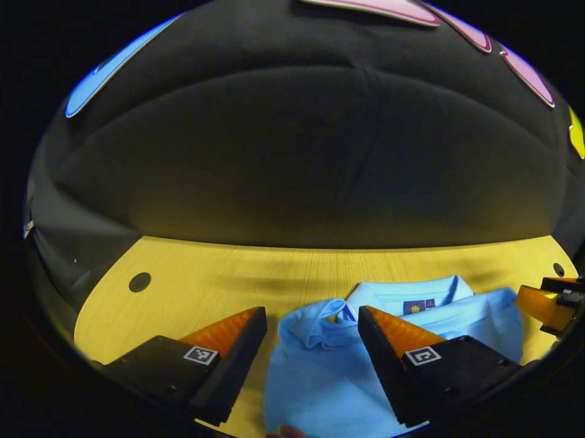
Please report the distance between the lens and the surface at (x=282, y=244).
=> approx. 11.3in
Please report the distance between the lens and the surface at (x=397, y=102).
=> approx. 4.1in
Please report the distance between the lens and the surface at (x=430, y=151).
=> approx. 5.0in
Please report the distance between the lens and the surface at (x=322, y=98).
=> approx. 4.5in
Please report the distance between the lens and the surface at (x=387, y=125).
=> approx. 4.8in
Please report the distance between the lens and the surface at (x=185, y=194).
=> approx. 8.4in
